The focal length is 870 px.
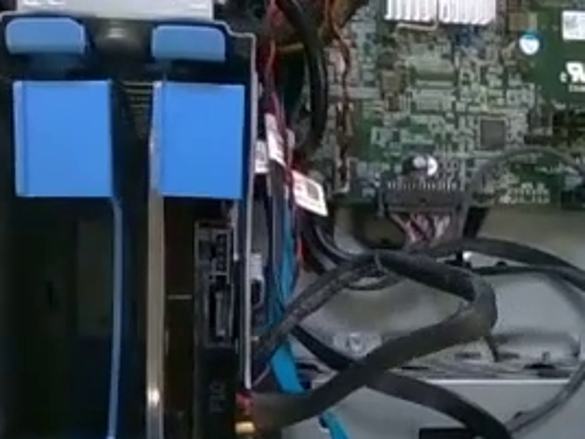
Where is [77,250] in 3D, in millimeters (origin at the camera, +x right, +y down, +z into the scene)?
(-84, 12, 338)

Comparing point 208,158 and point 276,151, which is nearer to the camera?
point 208,158

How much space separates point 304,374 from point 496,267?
0.126 meters

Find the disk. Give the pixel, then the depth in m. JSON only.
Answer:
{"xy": [210, 291], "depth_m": 0.200}

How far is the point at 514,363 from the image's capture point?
34.2 cm

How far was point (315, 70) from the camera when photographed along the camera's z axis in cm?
27.8

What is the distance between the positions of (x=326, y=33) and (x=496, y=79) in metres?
0.096

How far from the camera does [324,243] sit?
34.1 cm

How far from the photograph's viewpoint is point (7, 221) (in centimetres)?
26.7

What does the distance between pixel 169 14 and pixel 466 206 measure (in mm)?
175

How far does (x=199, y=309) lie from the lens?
199mm

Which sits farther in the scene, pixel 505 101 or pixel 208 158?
pixel 505 101

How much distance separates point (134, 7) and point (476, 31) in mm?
192

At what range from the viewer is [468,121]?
0.353 m

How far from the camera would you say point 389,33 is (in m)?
0.349

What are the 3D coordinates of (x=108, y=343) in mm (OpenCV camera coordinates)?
(-72, 49, 334)

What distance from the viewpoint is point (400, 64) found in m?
0.350

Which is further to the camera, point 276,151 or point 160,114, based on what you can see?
point 276,151
